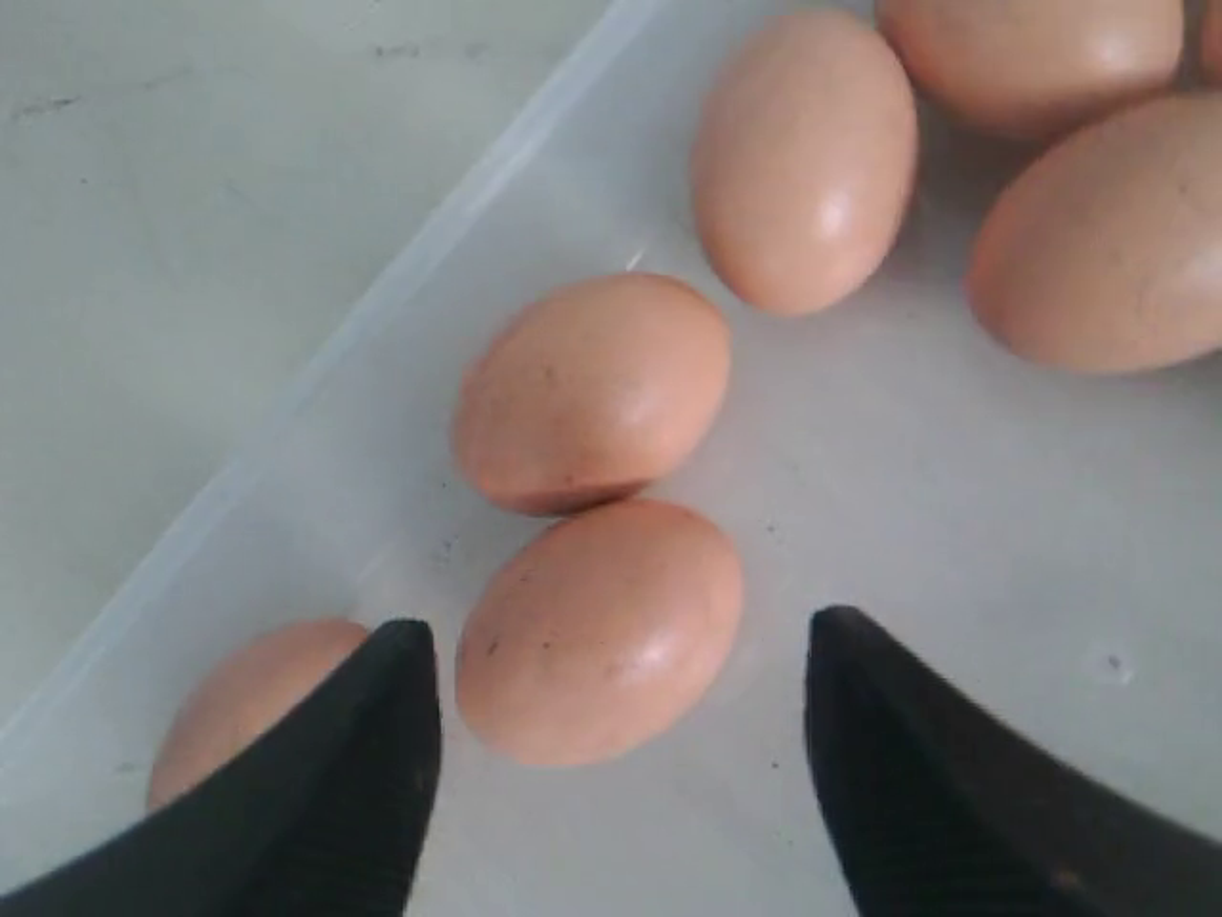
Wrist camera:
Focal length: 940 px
How wide is the neighbour where the fingers would close on it? In centimeters, please.
Around 5.5 cm, I'd say.
What's the depth of the neighbour in this frame? In centimeters, please.
Estimated at 16.4 cm.
